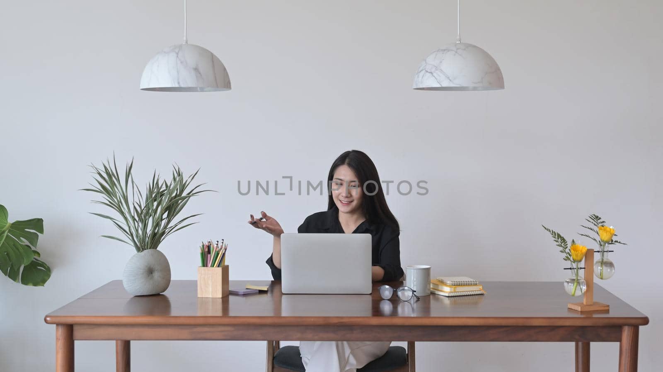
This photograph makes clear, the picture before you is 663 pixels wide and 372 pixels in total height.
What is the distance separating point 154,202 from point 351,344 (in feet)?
3.16

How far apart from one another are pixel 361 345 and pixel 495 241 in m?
1.60

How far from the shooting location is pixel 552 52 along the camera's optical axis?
390 centimetres

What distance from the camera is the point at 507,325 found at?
2.11m

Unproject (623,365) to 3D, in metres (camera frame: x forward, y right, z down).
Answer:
(2.16, 0.97, 0.60)

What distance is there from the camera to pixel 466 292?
251 centimetres

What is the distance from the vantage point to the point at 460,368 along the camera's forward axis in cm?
398

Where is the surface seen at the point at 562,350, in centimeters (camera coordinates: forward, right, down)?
(395, 140, 100)

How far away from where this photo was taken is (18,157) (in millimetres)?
3982

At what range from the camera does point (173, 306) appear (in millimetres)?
2283

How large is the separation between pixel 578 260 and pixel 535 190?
1758 mm

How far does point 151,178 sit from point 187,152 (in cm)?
27

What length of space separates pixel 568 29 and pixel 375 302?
2.40 metres

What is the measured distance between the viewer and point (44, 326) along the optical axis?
4016mm

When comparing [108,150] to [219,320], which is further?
[108,150]

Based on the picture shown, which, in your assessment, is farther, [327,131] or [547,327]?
[327,131]

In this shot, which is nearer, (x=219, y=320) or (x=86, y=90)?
(x=219, y=320)

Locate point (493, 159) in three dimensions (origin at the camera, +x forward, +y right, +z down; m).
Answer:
(3.91, 0.97, -0.16)

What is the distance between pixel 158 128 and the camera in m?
3.96

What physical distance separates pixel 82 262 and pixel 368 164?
1973 mm

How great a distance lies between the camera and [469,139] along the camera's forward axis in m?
3.91
